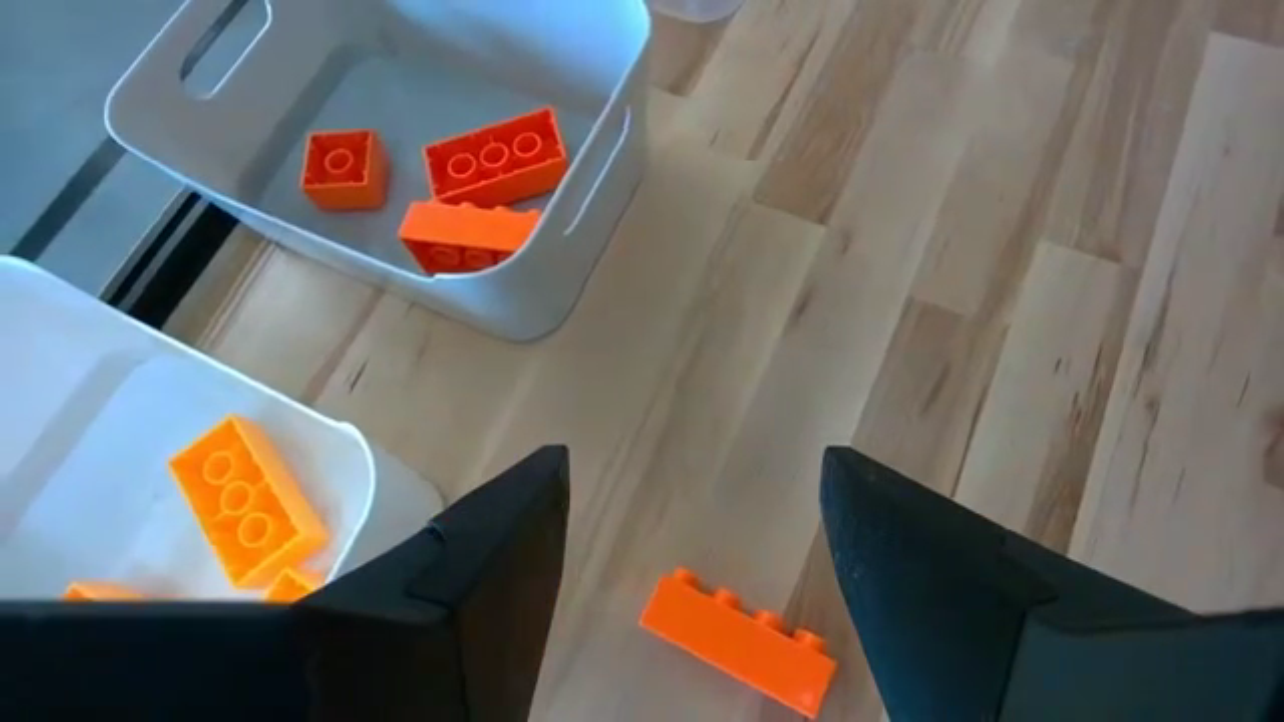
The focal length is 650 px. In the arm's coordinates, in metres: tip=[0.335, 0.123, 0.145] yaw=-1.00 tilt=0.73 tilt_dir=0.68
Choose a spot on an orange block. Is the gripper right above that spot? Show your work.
Orange block: pixel (737, 640)
Where the gripper would land: (717, 563)
Offset right in the image ≈ 0.006 m
Offset up in the image ≈ -0.028 m
Image right, in the arm's axes = (cos(yaw), sin(yaw)) = (cos(-1.00), sin(-1.00)) = (0.540, -0.841)
Image up, in the arm's axes = (-sin(yaw), cos(yaw)) = (0.841, 0.540)
Move = offset right × image right + offset up × image up = 0.006 × (0.540, -0.841) + (-0.028) × (0.841, 0.540) = (-0.020, -0.020) m
Goal = tip + move = (0.335, 0.123) + (-0.020, -0.020) = (0.315, 0.103) m
Distance to move = √((-0.020)² + (-0.020)²) = 0.028 m
Lined up (within 0.02 m)? 0.028 ≥ 0.02, so no
